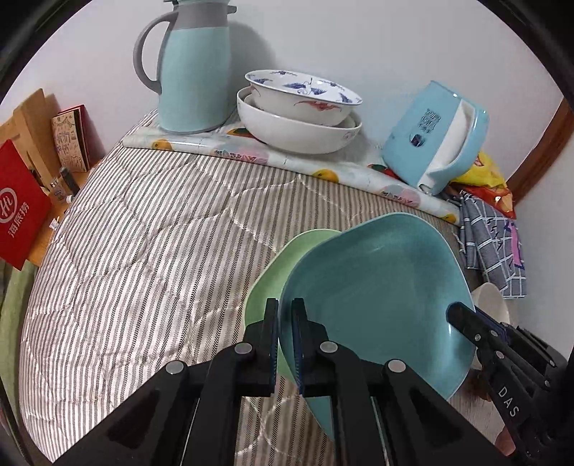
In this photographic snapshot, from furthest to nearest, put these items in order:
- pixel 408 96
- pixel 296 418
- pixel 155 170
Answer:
pixel 408 96 > pixel 155 170 > pixel 296 418

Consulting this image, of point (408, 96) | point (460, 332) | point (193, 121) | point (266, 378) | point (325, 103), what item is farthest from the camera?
point (408, 96)

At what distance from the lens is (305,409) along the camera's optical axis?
0.514 ft

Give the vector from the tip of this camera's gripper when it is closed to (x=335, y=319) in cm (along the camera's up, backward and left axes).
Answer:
(-1.0, -0.3, -3.3)

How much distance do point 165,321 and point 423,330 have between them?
218 millimetres

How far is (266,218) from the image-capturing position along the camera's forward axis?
249 millimetres

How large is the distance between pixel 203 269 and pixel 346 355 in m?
0.168

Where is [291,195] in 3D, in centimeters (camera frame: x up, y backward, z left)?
(6.8, -27.3, -0.9)

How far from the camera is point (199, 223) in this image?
22.9cm

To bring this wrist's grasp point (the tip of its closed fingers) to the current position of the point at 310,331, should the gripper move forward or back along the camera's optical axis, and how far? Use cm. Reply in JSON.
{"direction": "back", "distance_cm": 4.1}

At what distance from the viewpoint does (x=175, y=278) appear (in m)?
0.194

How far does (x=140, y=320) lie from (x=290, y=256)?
156 mm

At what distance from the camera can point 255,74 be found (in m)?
0.267

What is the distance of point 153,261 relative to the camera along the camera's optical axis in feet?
0.649

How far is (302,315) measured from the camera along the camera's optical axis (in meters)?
0.100

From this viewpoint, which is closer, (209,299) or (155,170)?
(209,299)

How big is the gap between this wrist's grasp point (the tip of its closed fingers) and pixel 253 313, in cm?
5.1

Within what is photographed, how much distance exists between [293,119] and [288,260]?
179mm

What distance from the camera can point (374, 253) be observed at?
14.4 cm

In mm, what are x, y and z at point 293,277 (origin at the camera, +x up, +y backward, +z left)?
(-16, -122, -6)

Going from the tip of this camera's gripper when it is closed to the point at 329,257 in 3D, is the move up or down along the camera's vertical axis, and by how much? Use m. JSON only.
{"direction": "up", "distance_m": 0.029}

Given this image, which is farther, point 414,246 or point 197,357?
point 197,357

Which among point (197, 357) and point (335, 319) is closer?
point (335, 319)

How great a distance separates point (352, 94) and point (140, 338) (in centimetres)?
43.3

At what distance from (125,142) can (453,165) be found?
49.7 cm

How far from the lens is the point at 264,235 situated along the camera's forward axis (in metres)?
0.237

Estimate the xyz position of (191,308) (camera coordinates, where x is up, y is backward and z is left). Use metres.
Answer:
(-0.054, -0.184, 0.085)
